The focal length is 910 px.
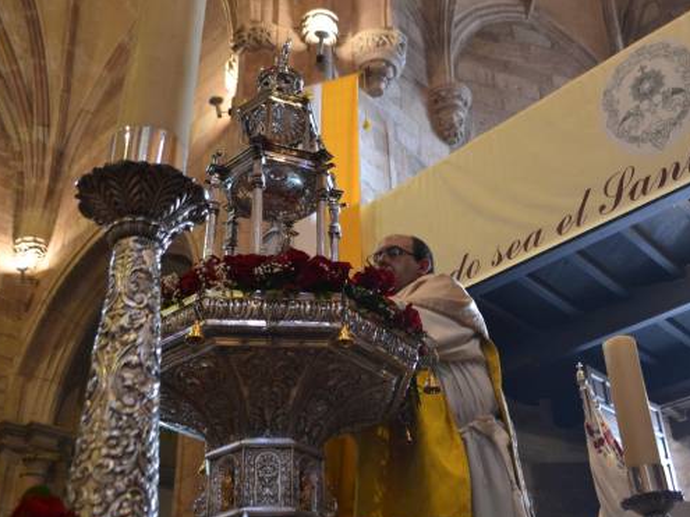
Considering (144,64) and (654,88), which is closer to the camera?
(144,64)

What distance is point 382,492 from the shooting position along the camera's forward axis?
271 cm

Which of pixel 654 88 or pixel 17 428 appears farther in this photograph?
pixel 17 428

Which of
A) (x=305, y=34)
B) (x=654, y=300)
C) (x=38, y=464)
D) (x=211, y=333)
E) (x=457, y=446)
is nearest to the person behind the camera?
(x=211, y=333)

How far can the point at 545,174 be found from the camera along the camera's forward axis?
15.9 feet

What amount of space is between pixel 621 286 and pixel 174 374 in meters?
3.80

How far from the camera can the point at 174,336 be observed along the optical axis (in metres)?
2.25

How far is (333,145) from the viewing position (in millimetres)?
5955

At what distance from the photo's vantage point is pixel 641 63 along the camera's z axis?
457 cm

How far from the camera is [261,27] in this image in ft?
21.5

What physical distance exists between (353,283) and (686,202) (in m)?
2.96

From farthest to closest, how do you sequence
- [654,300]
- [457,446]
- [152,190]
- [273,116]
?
[654,300]
[273,116]
[457,446]
[152,190]

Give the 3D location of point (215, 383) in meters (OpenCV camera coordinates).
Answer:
(-0.33, 0.32, 2.33)

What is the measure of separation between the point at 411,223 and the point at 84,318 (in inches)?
171

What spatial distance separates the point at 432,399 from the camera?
2698 mm

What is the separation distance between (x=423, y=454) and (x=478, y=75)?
6613 mm

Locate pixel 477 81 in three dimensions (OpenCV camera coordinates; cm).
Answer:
(128, -170, 868)

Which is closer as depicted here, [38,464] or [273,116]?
[273,116]

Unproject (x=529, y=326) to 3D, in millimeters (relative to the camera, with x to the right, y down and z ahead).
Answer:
(1208, 448, 5909)

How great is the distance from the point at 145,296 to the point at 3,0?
8649mm

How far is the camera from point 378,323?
7.69 ft

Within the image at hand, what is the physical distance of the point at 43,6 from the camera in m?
9.22

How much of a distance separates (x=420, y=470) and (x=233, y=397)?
622mm
